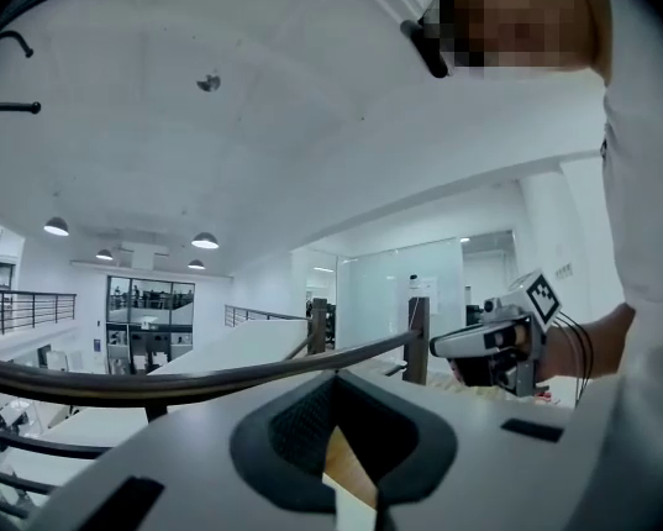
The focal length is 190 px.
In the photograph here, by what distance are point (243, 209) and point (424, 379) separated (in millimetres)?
4710

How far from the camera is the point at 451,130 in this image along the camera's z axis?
1.353m

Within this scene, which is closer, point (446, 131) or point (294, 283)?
point (446, 131)

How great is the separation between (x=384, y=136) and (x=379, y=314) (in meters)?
3.169

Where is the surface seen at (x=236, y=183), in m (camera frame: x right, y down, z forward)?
(-1.879, -1.671, 3.356)

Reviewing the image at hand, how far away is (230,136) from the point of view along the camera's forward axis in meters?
2.311

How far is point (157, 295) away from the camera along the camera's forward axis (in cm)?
509.8

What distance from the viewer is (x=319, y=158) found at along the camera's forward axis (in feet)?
8.927

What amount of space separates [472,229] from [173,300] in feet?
28.684

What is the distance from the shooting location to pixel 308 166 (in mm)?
2928

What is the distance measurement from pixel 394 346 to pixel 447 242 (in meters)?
2.744

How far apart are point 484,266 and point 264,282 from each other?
20.928 ft

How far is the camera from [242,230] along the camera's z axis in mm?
4968

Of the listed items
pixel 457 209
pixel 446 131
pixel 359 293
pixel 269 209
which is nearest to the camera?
pixel 446 131

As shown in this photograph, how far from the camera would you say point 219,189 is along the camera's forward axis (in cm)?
343.2

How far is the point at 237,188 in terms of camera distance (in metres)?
3.494

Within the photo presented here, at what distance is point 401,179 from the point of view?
1687mm

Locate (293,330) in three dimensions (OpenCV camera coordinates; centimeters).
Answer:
(-48.6, 82.2, 224.9)

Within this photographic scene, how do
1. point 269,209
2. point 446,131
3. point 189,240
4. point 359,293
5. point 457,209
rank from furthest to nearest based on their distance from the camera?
1. point 189,240
2. point 359,293
3. point 269,209
4. point 457,209
5. point 446,131

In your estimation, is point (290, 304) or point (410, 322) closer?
point (410, 322)

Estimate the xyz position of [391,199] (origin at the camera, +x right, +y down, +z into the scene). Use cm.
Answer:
(58.9, -65.1, 174.8)

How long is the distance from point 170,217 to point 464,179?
611.5 cm

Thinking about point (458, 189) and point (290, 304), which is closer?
point (458, 189)
